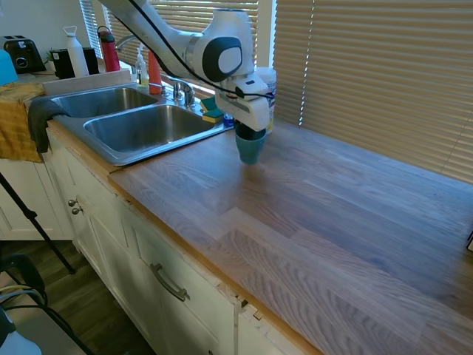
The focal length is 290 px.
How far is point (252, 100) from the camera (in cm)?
65.8
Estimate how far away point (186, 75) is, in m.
0.616
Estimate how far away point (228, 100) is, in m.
0.760
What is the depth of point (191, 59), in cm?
57.4
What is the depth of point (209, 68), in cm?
56.6
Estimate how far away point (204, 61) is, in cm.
55.8
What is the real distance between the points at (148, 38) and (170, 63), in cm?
6.8
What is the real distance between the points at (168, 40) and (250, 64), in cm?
18.2
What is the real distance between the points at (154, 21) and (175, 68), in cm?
9.3
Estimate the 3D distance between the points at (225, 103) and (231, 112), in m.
0.033
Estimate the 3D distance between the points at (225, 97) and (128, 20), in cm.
31.1
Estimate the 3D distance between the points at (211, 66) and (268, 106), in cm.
17.1
